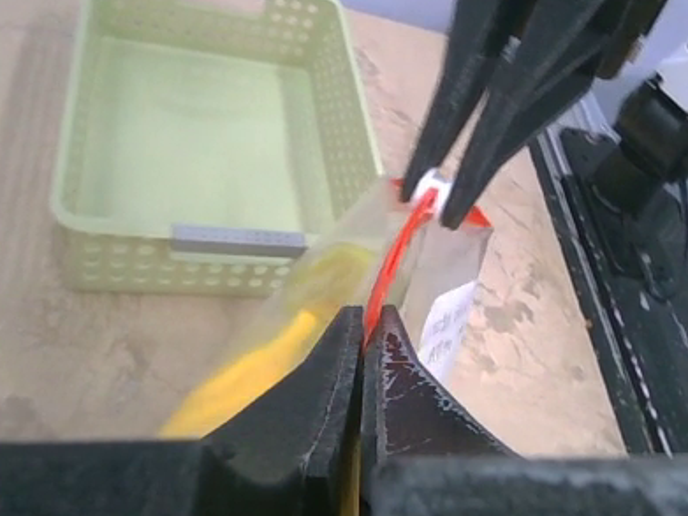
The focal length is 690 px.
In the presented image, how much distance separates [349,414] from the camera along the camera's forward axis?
90 mm

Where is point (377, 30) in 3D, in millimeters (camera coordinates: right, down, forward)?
(38, -257, 759)

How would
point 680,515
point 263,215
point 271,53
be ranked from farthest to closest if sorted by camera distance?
point 271,53, point 263,215, point 680,515

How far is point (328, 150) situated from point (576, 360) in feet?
0.89

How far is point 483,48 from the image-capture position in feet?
0.61

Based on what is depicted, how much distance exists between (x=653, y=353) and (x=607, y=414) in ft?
0.28

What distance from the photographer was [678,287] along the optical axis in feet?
2.05

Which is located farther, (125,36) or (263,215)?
(125,36)

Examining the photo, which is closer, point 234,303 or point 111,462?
point 111,462

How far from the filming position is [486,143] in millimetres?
193

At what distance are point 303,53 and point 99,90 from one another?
189mm

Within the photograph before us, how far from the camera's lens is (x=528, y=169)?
0.68m

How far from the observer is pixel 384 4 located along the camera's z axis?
809 mm

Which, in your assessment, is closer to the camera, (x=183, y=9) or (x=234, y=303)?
(x=234, y=303)

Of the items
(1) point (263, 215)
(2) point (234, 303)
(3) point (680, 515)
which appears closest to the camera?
(3) point (680, 515)

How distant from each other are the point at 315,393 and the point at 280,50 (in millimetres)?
590

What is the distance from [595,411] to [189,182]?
359mm

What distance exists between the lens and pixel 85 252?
0.42m

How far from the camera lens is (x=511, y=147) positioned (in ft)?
0.69

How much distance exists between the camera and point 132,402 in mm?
423

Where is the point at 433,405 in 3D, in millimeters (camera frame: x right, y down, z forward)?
(12, 19, 90)

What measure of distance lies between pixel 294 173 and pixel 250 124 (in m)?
0.06

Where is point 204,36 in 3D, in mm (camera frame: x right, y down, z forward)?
(-126, -202, 620)
